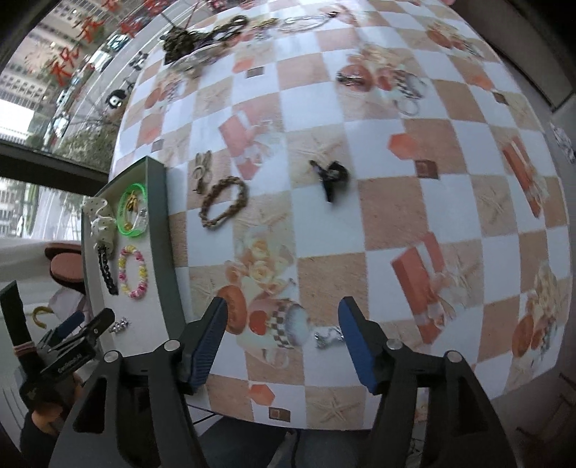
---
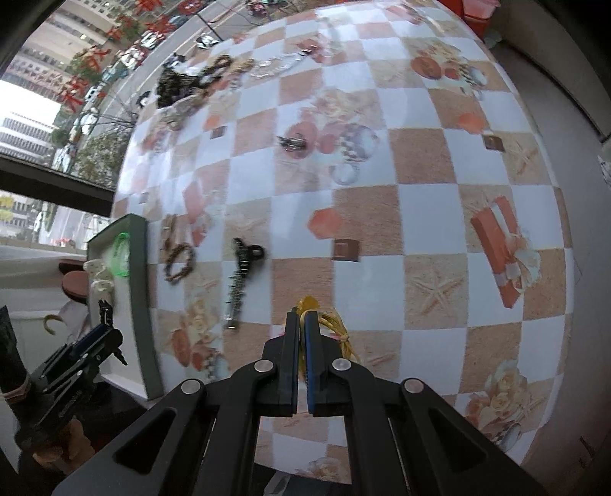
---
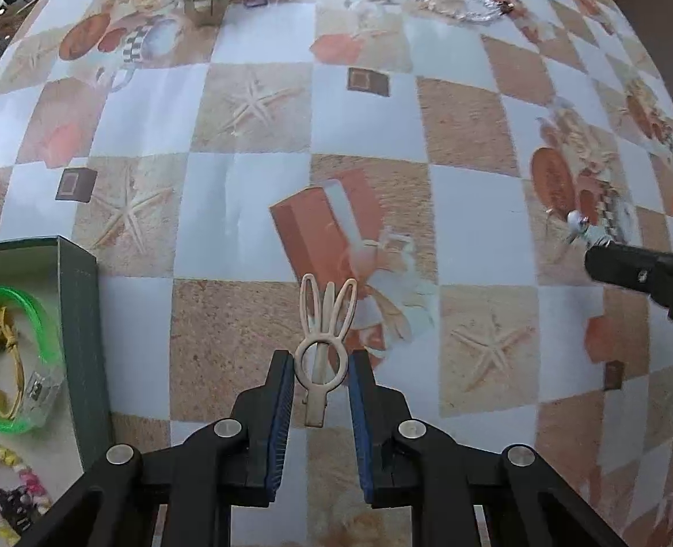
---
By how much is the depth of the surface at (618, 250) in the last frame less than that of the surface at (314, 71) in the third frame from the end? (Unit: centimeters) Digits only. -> 7.6
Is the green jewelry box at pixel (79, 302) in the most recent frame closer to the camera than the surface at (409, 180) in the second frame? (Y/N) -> Y
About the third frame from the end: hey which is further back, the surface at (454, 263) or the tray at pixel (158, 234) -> tray at pixel (158, 234)
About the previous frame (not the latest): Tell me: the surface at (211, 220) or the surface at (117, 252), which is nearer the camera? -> surface at (211, 220)
